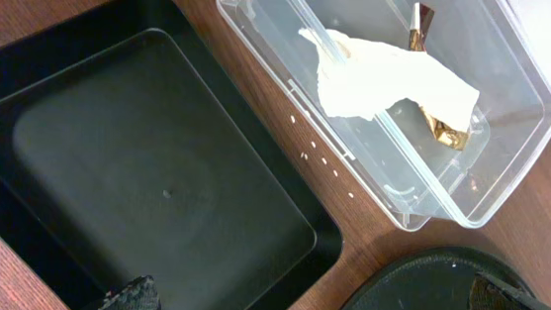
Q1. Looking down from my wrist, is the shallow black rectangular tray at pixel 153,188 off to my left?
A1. yes

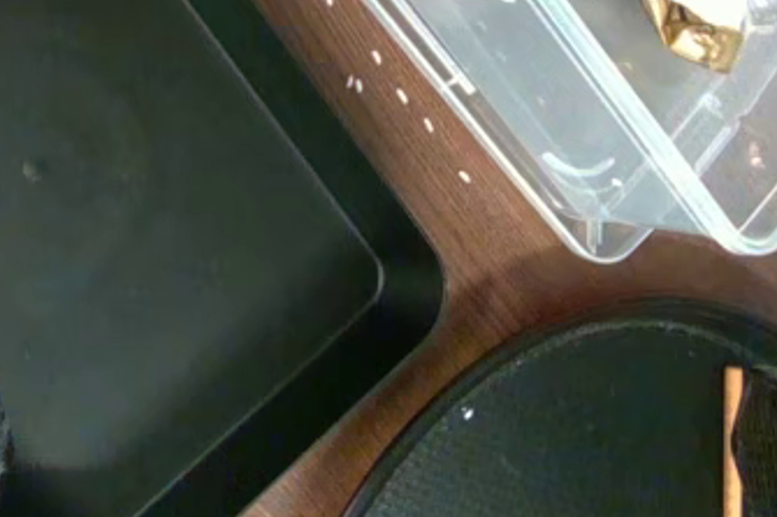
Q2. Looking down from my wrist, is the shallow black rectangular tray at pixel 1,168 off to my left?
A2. yes

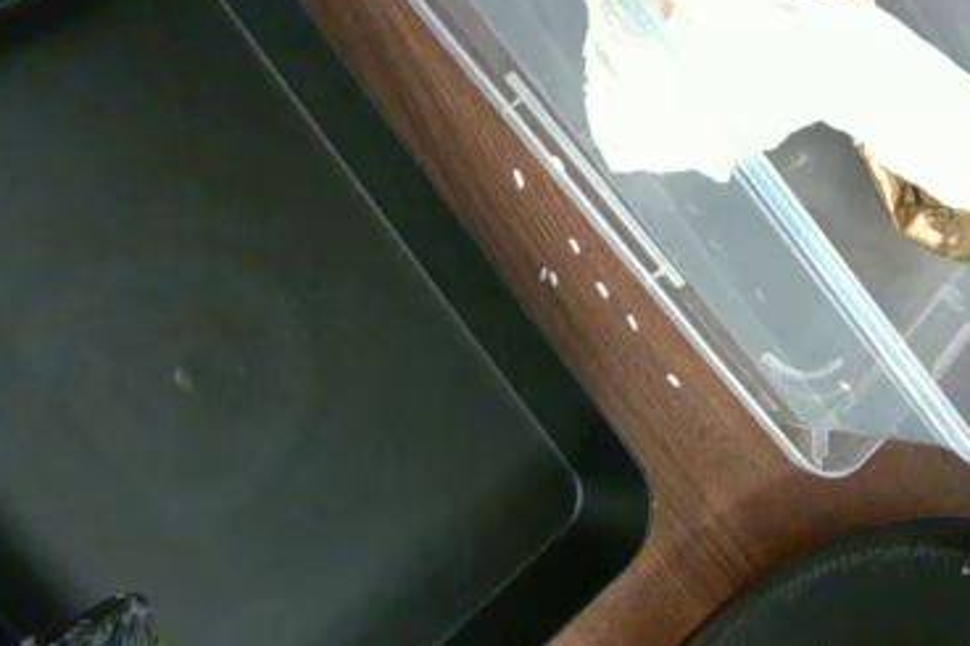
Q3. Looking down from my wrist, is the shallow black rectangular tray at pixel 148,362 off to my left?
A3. yes

